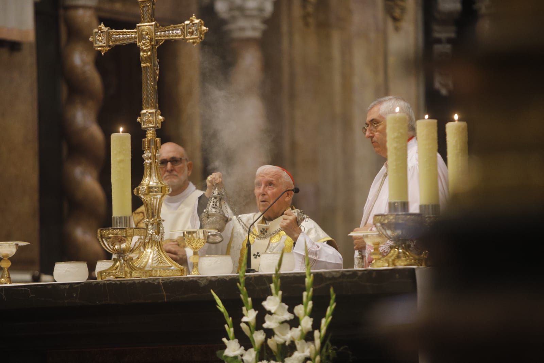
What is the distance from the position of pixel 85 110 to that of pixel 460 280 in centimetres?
1101

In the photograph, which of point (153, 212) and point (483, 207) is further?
point (153, 212)

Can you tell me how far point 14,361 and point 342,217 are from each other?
7153 mm

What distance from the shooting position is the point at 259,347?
2.78 metres

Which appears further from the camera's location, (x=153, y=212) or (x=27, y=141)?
(x=27, y=141)

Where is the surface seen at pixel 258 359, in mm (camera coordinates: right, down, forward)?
(-28, 366, 2924)

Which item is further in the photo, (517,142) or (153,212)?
(153,212)

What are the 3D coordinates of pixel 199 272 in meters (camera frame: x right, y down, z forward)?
(-0.22, 0.28, 4.41)

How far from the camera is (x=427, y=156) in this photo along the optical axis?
3.90 m

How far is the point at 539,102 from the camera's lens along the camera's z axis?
0.63 meters

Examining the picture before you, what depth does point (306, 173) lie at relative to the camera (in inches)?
444

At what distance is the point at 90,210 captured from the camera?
1150cm

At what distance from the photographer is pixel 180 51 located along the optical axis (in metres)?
11.8

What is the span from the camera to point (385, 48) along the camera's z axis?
11.2 m

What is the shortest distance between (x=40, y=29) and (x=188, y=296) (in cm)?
821

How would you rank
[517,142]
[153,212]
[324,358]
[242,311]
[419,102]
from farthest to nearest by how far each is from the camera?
[419,102] → [153,212] → [242,311] → [324,358] → [517,142]

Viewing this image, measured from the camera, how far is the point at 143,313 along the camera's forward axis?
382 centimetres

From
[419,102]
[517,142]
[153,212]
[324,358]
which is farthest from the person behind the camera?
[419,102]

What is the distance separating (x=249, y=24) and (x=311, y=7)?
0.54 m

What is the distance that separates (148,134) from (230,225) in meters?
3.04

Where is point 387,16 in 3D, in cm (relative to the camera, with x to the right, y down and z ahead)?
(93, -133, 1146)

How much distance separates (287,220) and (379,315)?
137 inches

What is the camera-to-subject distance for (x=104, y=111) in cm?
1176
